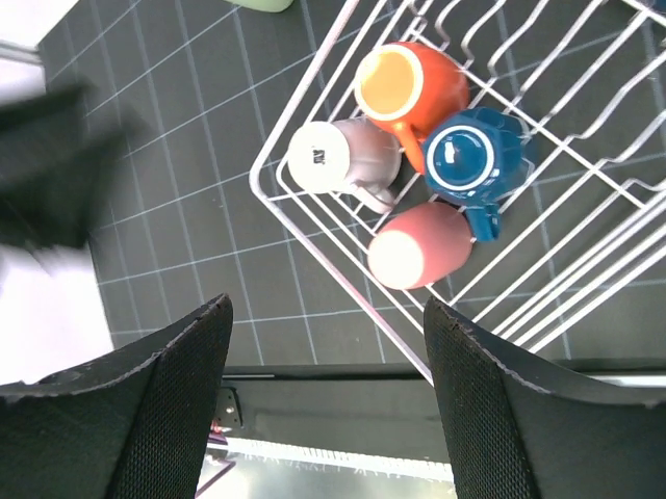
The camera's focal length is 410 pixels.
**Question:** Reply with right or left: which side of the pink cup at (424, 244) is the dish rack at (569, 278) on in the image?
**Answer:** right

**Question:** Along the horizontal axis of the image, is the white mug at (348, 156) left or right of the blue mug at (477, 163)?
**Answer:** left

**Question:** Which is it in the photo: is the orange mug at (410, 87) up or down from the dish rack at (569, 278)?
**Answer:** up

**Question:** which way from the orange mug at (410, 87) are the jaws in the image, right or left?
**Answer:** left

**Question:** Is the pink cup at (424, 244) down or up from the orange mug at (410, 87), going by the image?
**Answer:** down

